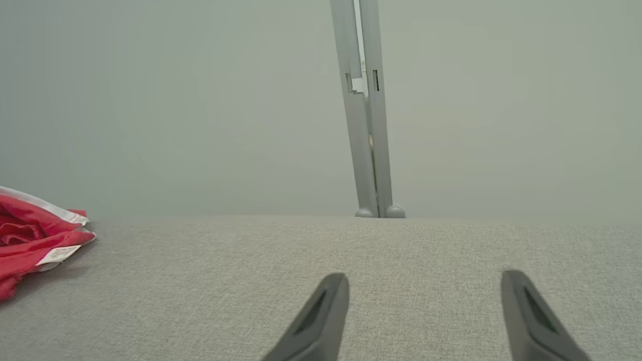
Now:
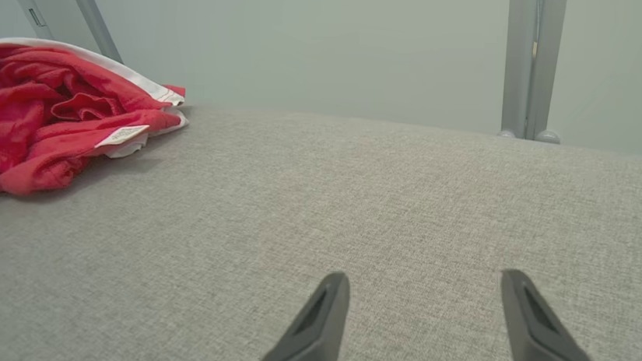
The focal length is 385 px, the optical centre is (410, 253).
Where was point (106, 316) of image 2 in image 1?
out of view
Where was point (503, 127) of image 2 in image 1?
[360, 207]
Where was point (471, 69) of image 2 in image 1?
[327, 167]
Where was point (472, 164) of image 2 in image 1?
[326, 239]
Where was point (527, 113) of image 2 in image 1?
[376, 193]
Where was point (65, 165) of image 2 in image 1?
[13, 281]
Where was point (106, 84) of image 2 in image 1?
[28, 214]
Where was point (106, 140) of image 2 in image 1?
[45, 259]
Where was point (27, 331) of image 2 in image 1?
out of view
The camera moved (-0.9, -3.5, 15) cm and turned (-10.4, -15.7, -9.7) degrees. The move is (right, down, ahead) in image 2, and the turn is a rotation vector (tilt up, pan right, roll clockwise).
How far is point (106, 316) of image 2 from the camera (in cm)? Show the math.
In image 1: out of view, so can't triangulate
Estimated depth ≈ 17.3 cm
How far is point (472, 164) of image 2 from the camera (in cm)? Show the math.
In image 1: (326, 239)
Lens distortion: small
Corrected for the turn = (326, 239) rotated by (10.4, 15.7, 9.7) degrees = (441, 163)
Shift in x = 441 - 472 = -31 px
Pixels from centre = 441 - 410 = 31 px
Depth = (focal length · move right - pixels from centre · move ahead) / shift = (385 · (-0.9) - 31 · 15) / (-31) = (-346.5 - 465) / (-31) = -811.5 / (-31) = 26.2 cm
